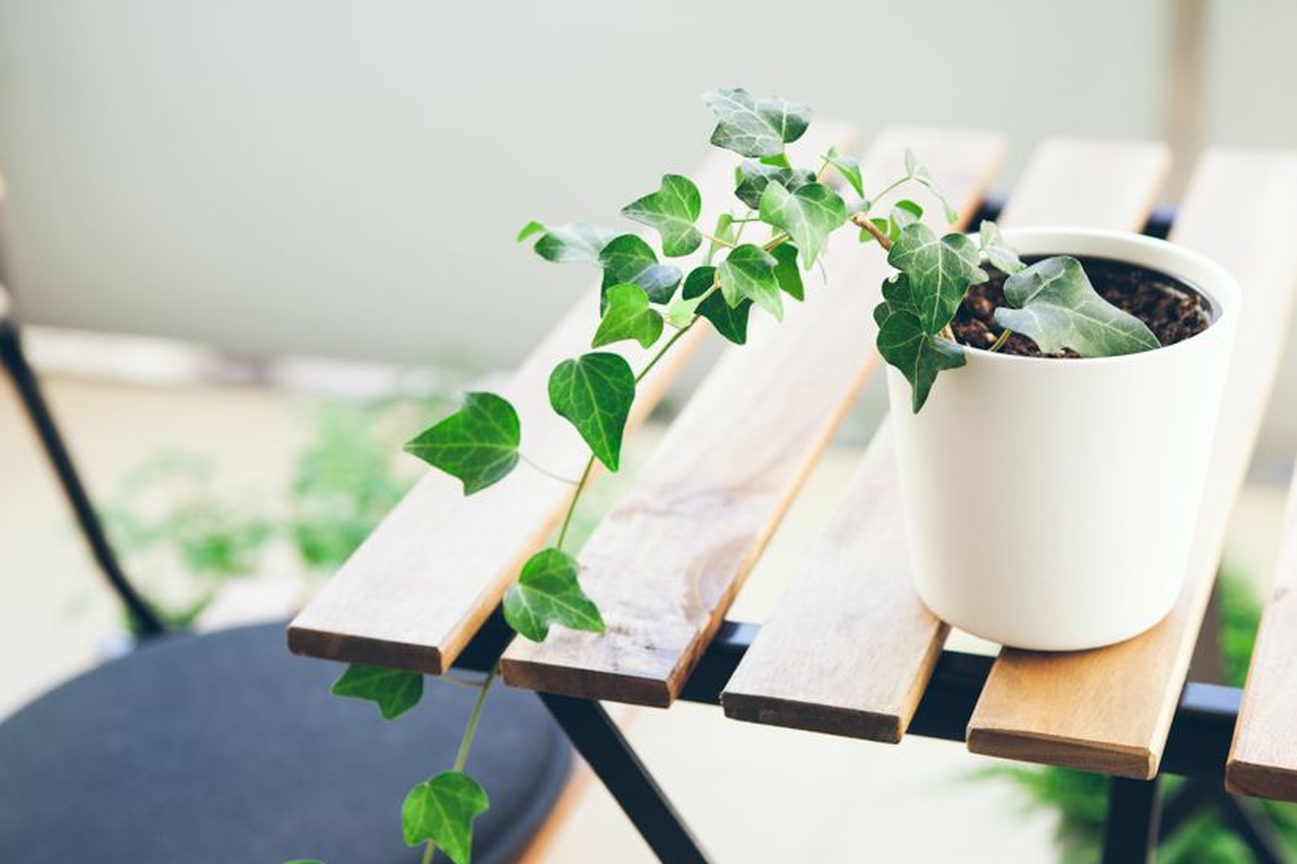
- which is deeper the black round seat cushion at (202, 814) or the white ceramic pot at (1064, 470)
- the black round seat cushion
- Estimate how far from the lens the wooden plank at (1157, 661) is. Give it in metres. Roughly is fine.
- 1.00 m
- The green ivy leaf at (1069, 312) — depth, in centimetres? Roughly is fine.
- 95 cm
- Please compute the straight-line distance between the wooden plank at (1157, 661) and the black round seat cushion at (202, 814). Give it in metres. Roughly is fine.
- 0.55 m
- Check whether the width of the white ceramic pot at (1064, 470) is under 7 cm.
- no
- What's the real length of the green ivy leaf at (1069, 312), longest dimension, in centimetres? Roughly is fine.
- 6 cm
